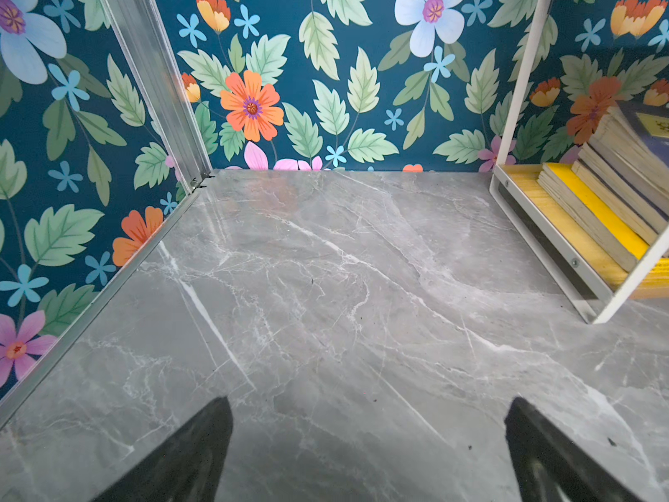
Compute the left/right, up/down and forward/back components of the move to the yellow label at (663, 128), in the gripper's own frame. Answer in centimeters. 26.0 centimeters right / 7.0 centimeters up / 20.0 centimeters forward
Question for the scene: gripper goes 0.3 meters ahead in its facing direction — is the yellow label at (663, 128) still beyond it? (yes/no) no
